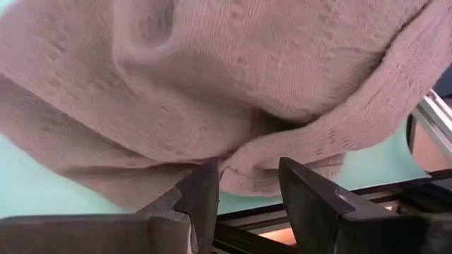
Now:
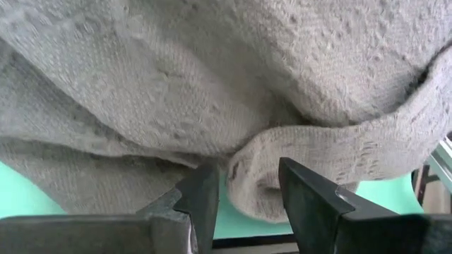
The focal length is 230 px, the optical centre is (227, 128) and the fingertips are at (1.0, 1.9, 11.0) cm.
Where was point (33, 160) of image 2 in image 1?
[93, 177]
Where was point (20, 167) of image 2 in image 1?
[86, 183]
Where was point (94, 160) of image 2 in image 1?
[132, 171]
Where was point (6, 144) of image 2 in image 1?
[74, 170]
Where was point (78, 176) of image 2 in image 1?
[124, 182]
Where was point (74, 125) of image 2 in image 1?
[113, 153]
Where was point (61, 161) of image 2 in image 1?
[111, 175]
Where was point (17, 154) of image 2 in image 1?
[82, 175]
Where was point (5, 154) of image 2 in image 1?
[75, 176]
